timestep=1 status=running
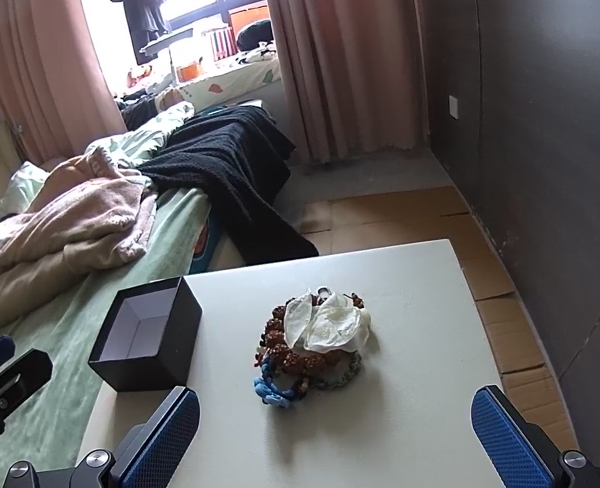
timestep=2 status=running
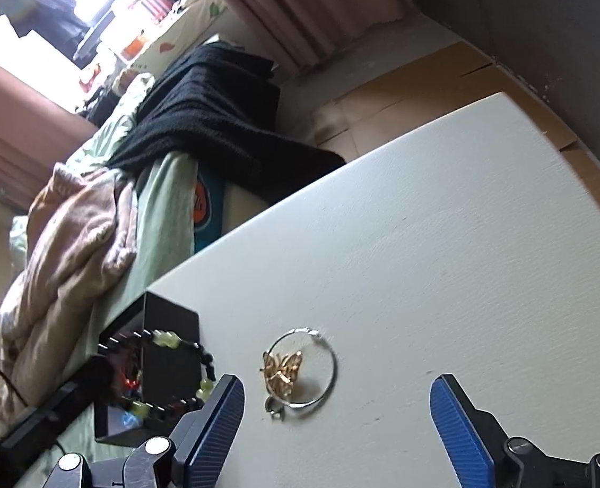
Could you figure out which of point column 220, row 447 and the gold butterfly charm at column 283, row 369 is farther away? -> The gold butterfly charm at column 283, row 369 is more distant.
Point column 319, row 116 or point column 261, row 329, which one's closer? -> Point column 261, row 329, I think.
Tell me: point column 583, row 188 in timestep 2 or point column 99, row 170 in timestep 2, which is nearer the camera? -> That would be point column 583, row 188 in timestep 2.
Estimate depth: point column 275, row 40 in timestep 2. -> Close to 1238 millimetres.
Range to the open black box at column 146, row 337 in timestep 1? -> I'd estimate 369 millimetres.
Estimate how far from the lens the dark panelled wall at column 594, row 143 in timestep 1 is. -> Approximately 385 millimetres.
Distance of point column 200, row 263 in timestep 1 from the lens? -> 731 millimetres, roughly.
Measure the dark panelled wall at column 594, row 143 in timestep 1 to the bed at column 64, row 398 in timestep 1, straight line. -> 924 millimetres or so.
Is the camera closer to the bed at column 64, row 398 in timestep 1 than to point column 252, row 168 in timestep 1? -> yes
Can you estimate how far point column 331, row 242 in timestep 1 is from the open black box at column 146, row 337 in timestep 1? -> Best guess: 873 millimetres.
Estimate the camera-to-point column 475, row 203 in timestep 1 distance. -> 1096 millimetres, roughly.
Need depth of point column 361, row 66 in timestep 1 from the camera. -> 1364 millimetres.
